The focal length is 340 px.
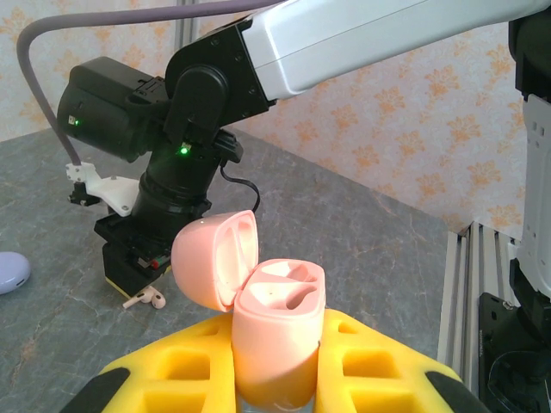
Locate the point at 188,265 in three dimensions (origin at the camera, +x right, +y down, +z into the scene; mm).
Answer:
(-18, 13, 74)

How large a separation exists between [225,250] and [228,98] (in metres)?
0.168

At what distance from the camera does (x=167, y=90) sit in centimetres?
23.6

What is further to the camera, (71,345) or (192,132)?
(71,345)

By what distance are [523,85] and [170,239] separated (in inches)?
12.31

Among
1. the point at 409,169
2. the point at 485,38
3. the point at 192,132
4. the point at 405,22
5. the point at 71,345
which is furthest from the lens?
the point at 409,169

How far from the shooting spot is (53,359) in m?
0.302

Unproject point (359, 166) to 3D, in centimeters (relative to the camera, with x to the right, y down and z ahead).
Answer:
(19.1, -8.8, 73.4)

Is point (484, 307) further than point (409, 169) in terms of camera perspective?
No

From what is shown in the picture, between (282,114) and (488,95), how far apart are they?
0.395 metres

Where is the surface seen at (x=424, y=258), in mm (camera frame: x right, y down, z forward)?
(246, 82, 541)

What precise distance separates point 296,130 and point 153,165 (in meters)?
0.527

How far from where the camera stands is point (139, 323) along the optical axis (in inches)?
13.69

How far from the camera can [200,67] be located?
217mm

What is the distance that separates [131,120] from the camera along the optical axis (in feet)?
0.842

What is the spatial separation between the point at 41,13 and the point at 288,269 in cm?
63.4

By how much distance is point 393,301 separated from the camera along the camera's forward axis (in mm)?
451

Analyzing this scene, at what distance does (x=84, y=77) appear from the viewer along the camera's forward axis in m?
0.248

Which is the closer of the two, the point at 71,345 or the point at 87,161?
the point at 71,345

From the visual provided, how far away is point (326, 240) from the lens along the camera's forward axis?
0.523 m

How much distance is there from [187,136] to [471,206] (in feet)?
2.025

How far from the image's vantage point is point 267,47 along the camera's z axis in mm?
212

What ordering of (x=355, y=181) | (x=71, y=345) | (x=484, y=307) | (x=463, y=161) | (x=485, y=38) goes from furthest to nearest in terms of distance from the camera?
(x=355, y=181)
(x=463, y=161)
(x=485, y=38)
(x=484, y=307)
(x=71, y=345)
